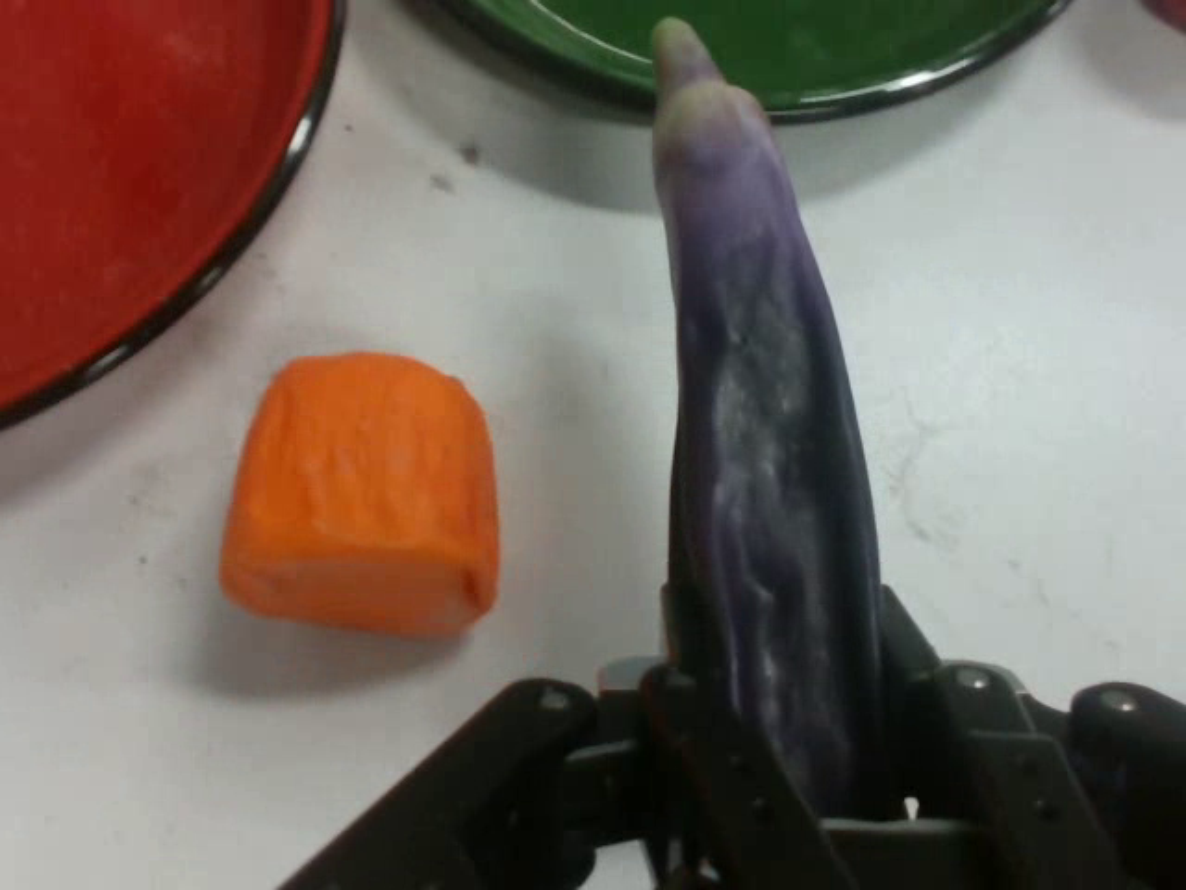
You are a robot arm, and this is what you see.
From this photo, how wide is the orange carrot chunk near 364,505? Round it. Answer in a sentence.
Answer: To fit around the orange carrot chunk near 364,505, the fingers should spread 5 centimetres.
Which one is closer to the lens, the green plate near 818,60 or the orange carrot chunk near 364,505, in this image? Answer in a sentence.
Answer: Comparing the green plate near 818,60 and the orange carrot chunk near 364,505, the smaller distance from the camera belongs to the orange carrot chunk.
